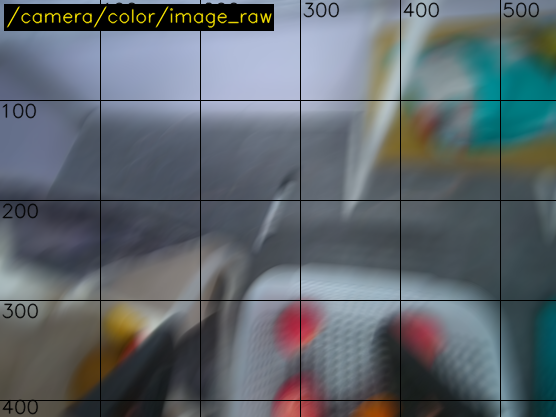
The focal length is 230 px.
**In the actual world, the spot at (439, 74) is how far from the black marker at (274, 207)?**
28.5 centimetres.

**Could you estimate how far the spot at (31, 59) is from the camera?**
52.3 centimetres.

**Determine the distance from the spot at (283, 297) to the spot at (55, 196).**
28.4 centimetres.

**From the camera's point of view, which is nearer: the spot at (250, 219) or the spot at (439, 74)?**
The spot at (439, 74).

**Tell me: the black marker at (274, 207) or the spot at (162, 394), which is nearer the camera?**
The spot at (162, 394).

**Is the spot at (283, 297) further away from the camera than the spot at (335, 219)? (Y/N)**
N.

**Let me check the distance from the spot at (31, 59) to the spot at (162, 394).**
77.8 centimetres.

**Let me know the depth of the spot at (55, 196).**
24.6 centimetres.

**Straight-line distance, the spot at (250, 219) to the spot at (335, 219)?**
15.6 centimetres.

